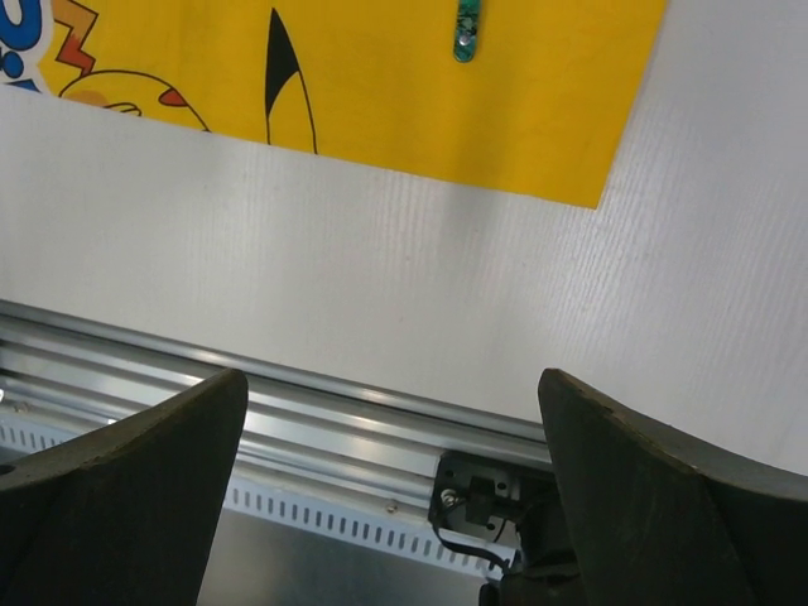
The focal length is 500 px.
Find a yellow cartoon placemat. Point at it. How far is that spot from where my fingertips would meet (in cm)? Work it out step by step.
Where the fingertips would meet: at (391, 374), depth ≈ 14.9 cm
Yellow cartoon placemat: at (357, 81), depth ≈ 30.2 cm
Forward = object depth - fingertip depth = 30.2 - 14.9 = 15.3 cm
Right of the fingertips ≈ -2.4 cm
Down from the fingertips ≈ -15.9 cm
Distance = √(forward² + right² + down²) = √(15.3² + (-2.4)² + (-15.9)²) = 22.2 cm
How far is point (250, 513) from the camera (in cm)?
44.0
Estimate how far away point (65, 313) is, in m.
0.41
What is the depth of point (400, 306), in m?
0.35
